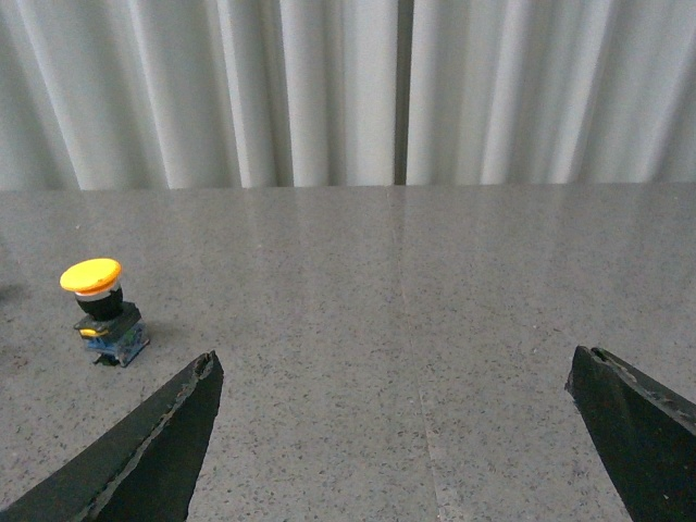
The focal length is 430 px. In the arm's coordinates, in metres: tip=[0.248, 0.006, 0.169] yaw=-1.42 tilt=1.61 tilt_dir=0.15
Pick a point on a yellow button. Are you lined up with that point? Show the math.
Yellow button: pixel (90, 276)
Going straight down, the gripper lands: below the picture
Offset right in the picture ≈ -0.189 m
Offset up in the picture ≈ 0.181 m
Picture right, in the arm's axes = (cos(yaw), sin(yaw)) = (cos(-1.42), sin(-1.42)) = (0.150, -0.989)
Picture up, in the arm's axes = (-sin(yaw), cos(yaw)) = (0.989, 0.150)
Move = offset right × picture right + offset up × picture up = -0.189 × (0.150, -0.989) + 0.181 × (0.989, 0.150) = (0.151, 0.214) m
Target = tip + move = (0.248, 0.006) + (0.151, 0.214) = (0.399, 0.220) m
Length of the move = √(0.151² + 0.214²) = 0.262 m
Lined up (within 0.02 m)? 0.262 ≥ 0.02, so no
